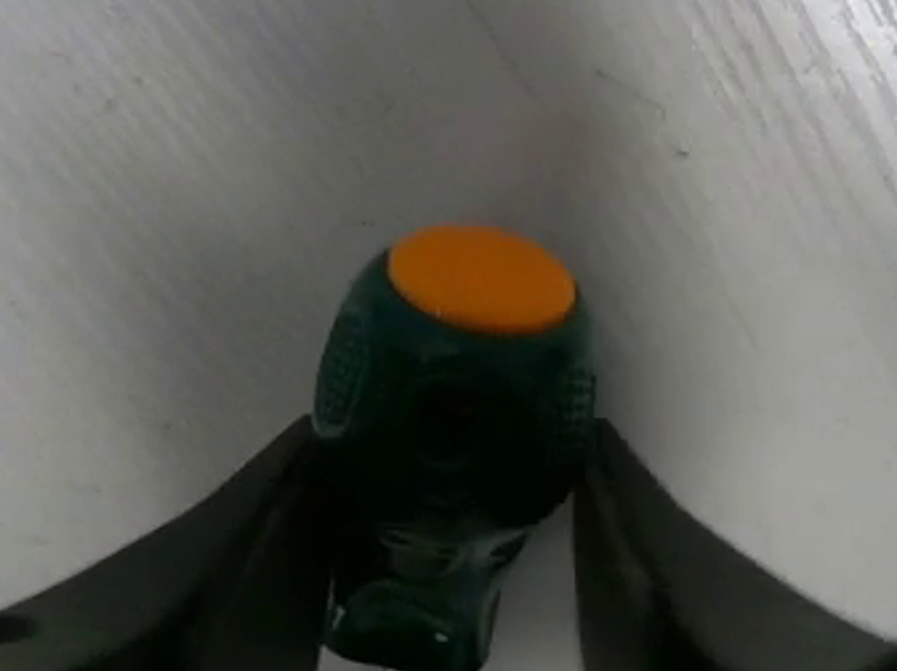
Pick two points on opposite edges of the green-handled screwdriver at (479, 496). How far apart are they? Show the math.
True span ≈ 2.7 cm
Opposite edges: (336, 496), (562, 496)
Span in the image = 562 − 336 = 226 px
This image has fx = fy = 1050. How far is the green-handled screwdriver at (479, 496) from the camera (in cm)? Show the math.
Depth = focal length × true span ÷ span in the image = 1050 × 2.7 ÷ 226 = 12.5 cm
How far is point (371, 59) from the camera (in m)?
0.129
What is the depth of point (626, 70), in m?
0.127
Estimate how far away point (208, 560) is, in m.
0.093
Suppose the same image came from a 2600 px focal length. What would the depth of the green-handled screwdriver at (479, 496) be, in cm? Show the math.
Depth = focal length × true span ÷ span in the image = 2600 × 2.7 ÷ 226 = 31.1 cm
